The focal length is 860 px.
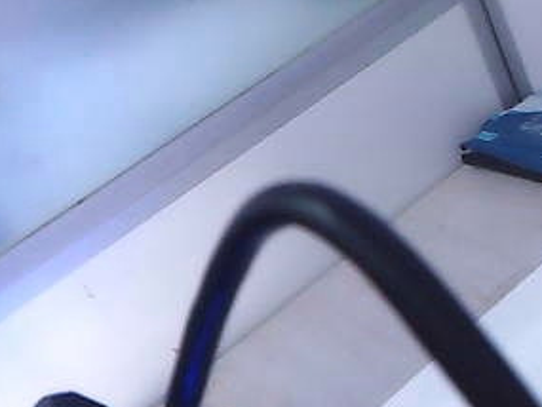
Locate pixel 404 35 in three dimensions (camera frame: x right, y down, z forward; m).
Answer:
(0.113, -0.143, 0.728)

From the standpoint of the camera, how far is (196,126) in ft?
2.14

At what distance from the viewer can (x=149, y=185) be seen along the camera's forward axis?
63.6cm

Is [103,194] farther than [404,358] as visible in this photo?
Yes

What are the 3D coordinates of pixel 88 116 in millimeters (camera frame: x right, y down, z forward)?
(-131, -62, 615)

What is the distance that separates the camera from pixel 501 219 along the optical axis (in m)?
0.66

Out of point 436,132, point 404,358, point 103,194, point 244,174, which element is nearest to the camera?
point 404,358

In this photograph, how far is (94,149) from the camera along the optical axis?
0.62m

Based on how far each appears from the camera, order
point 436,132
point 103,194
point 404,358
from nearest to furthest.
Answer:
point 404,358
point 103,194
point 436,132

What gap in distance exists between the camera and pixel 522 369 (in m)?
0.44

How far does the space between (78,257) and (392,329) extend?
22.6 cm

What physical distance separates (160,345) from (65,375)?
0.07m

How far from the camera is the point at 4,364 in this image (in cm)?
60.1

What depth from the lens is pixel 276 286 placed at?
698mm

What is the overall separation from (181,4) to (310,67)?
4.74 inches

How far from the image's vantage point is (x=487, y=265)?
2.034 feet

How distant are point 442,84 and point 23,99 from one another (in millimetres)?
367

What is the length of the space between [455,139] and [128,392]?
36.0cm

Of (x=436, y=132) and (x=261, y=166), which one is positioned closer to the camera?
(x=261, y=166)

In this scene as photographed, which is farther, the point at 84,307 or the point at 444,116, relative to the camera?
the point at 444,116

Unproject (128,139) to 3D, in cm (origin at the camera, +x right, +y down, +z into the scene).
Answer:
(-10.6, -4.7, 63.5)

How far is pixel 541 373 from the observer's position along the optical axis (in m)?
0.43

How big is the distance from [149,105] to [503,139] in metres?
0.29
